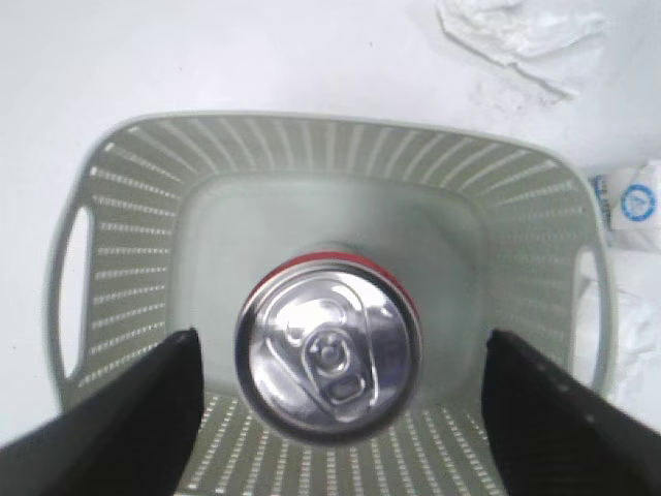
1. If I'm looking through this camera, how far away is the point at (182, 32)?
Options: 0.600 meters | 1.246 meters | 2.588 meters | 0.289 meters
0.289 meters
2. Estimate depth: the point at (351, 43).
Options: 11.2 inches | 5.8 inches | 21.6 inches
11.2 inches
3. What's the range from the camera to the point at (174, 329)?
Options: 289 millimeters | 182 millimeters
289 millimeters
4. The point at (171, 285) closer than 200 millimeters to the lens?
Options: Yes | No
No
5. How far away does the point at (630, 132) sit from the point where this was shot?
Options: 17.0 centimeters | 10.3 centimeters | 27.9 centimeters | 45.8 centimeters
27.9 centimeters
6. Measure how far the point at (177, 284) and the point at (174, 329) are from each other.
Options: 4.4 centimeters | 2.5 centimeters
2.5 centimeters
